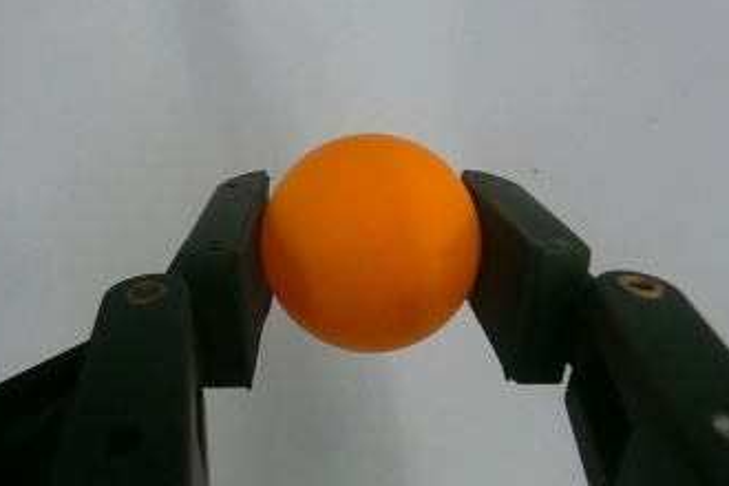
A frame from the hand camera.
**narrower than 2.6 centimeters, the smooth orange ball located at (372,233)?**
No.

